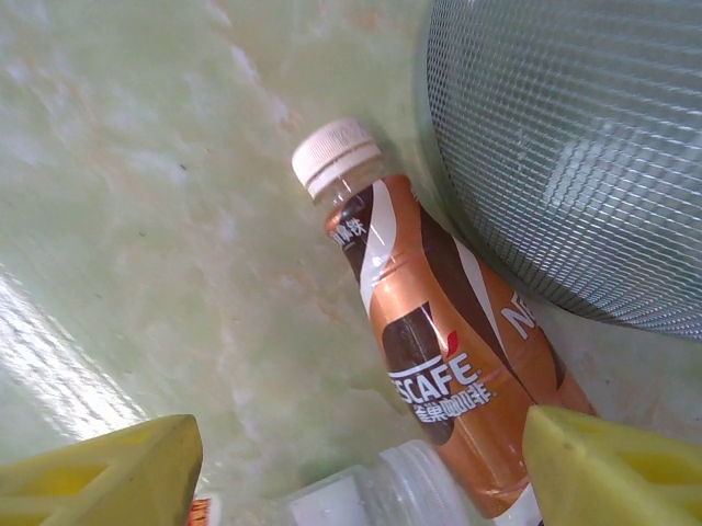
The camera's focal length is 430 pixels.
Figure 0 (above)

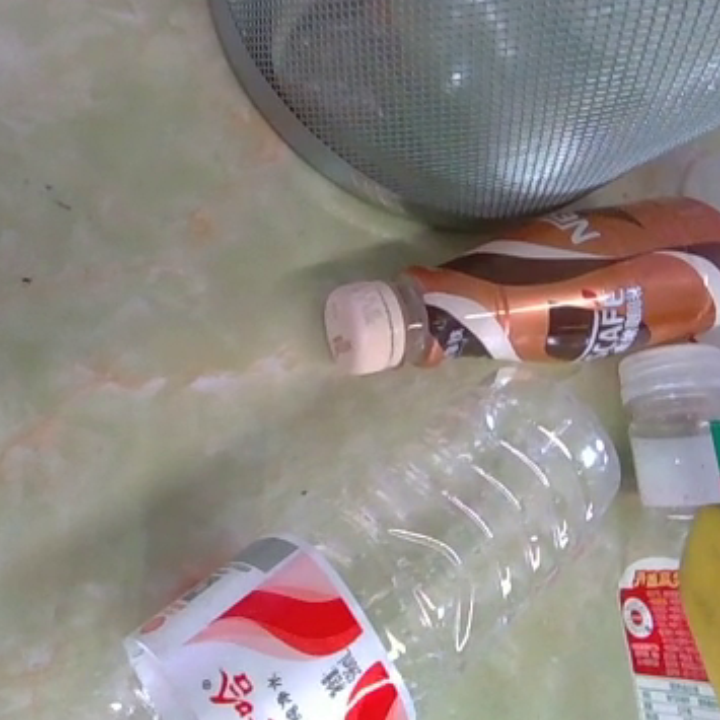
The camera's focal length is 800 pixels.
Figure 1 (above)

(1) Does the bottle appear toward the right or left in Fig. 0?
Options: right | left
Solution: right
